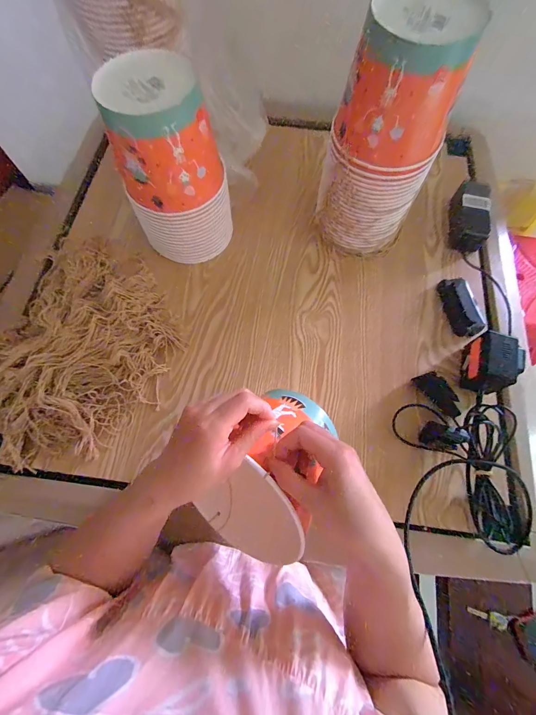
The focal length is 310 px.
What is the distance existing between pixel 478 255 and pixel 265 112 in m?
0.523

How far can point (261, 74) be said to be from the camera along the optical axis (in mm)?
634

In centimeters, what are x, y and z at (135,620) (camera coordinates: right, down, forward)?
(-11.8, 23.5, 28.0)

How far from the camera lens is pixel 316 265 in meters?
0.588

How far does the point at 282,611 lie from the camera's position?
317mm

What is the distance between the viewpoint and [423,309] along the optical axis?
1.840 feet

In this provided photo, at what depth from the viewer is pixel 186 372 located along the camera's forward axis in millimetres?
511

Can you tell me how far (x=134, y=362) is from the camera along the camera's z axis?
0.494m

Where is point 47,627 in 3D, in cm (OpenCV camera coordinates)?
(-17.9, 21.9, 25.4)

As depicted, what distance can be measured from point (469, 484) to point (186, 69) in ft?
2.185

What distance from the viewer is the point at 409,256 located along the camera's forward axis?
23.63 inches

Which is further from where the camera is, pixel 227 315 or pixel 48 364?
pixel 227 315

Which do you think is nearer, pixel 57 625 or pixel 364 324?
pixel 57 625

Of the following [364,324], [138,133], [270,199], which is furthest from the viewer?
[270,199]

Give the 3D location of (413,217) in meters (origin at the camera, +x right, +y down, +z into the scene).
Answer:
(0.291, -0.280, 0.629)

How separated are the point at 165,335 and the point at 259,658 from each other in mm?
412

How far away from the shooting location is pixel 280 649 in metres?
0.274

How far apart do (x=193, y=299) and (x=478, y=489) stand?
1.725 ft

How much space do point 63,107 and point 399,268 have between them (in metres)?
1.114

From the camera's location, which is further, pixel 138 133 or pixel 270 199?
pixel 270 199

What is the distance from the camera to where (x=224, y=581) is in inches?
14.40

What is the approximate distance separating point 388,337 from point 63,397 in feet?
1.707

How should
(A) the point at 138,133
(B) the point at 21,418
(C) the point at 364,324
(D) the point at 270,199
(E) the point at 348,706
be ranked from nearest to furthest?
(E) the point at 348,706 < (A) the point at 138,133 < (B) the point at 21,418 < (C) the point at 364,324 < (D) the point at 270,199
